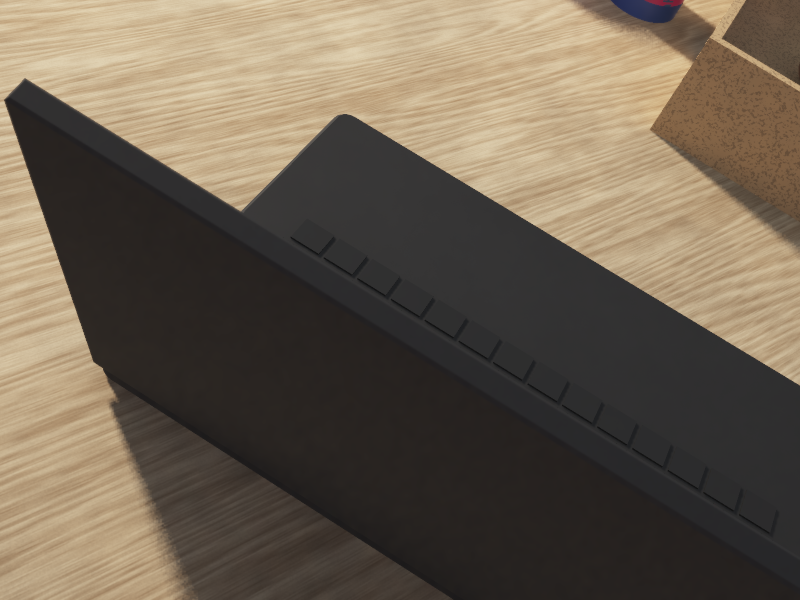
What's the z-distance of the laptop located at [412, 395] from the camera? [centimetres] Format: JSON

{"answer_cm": 27.5}

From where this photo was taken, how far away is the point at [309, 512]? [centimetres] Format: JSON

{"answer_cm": 43.7}

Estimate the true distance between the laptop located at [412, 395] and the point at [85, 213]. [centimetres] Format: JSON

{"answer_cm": 10.6}

